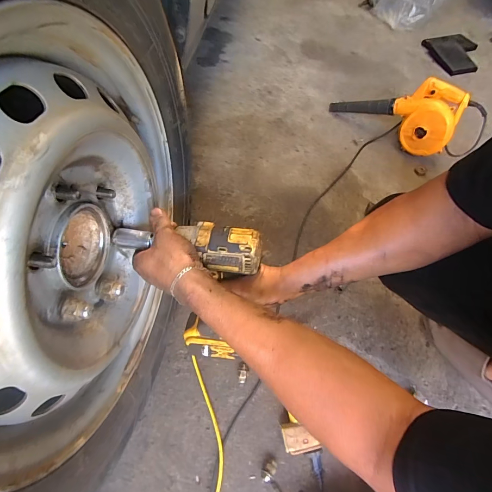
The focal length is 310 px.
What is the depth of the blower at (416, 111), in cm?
99.0
